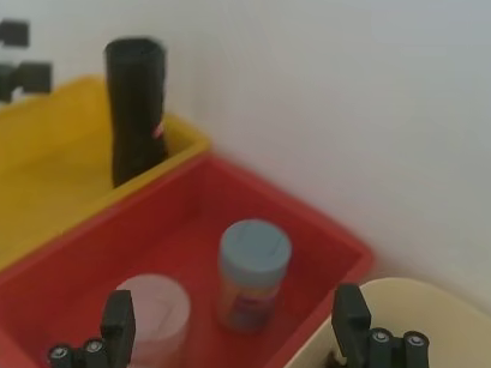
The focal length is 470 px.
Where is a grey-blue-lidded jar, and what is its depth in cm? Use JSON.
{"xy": [256, 249], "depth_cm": 32.5}
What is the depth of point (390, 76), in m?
0.310
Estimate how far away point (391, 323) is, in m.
0.345
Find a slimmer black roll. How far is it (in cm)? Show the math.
Location: (136, 60)
Edges: (111, 112), (162, 111)
Size in pixels = √((162 − 111)² + (112 − 111)²) = 51 px
Actual size ≈ 4.1 cm
Depth = focal length × actual size ÷ size in pixels = 470 × 4.1 ÷ 51 = 37.8 cm
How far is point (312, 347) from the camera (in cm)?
29.3
